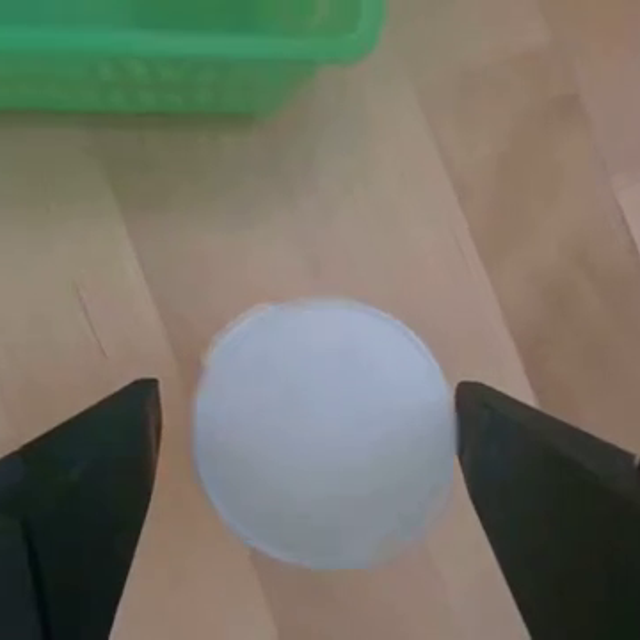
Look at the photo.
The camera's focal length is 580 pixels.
Tell me how far the end effector's fingertips are from the slotted green plastic basket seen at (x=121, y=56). [millimetres] Answer in a sentence.
Answer: Measured at the fingertips, my distance to the slotted green plastic basket is 76mm.
Tell me the up/down offset of the white cap relative to the end effector's line of sight in the wrist image. [millimetres] Answer in a sentence.
Answer: According to the wrist camera, the white cap sits relative to the claw's center line at 10mm up.
